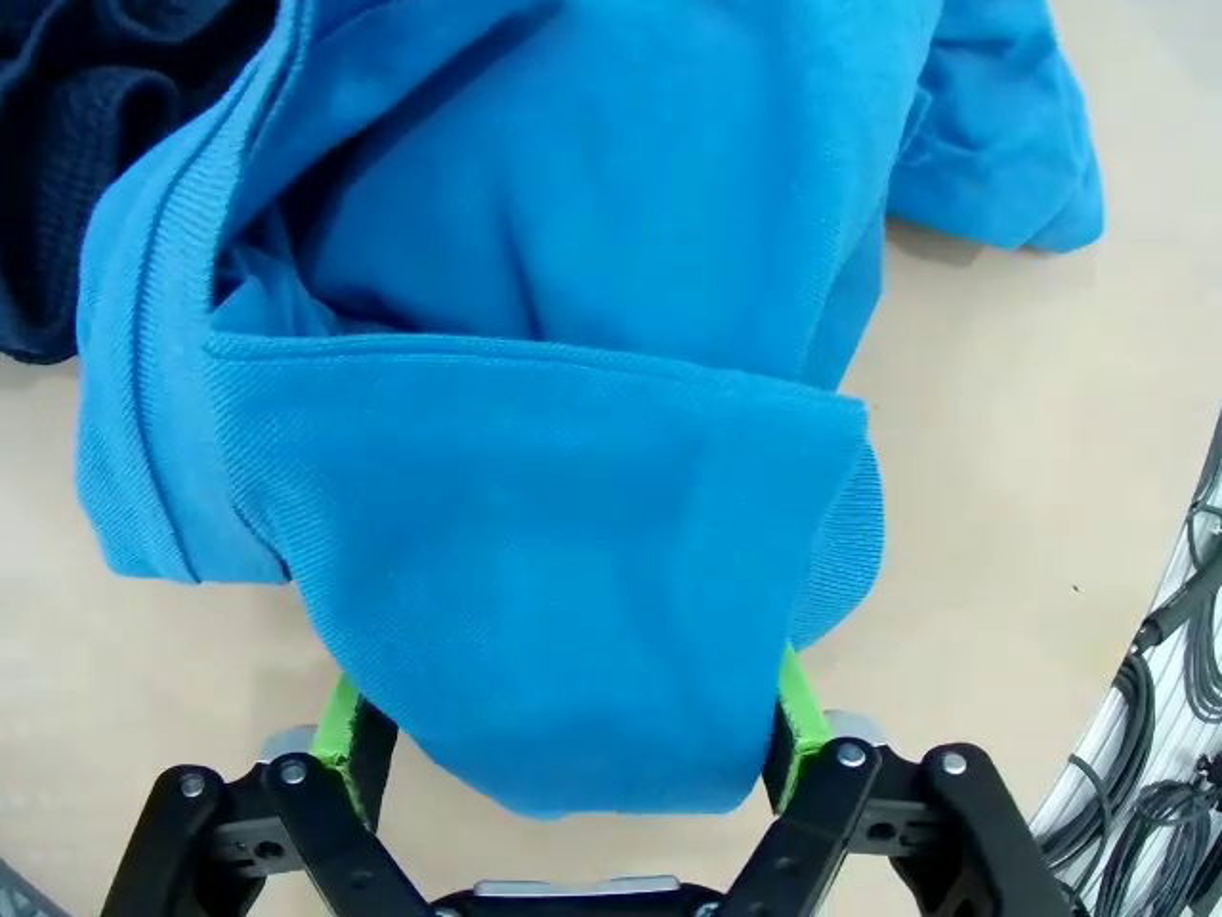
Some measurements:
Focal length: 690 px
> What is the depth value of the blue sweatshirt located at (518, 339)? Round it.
around 12 centimeters
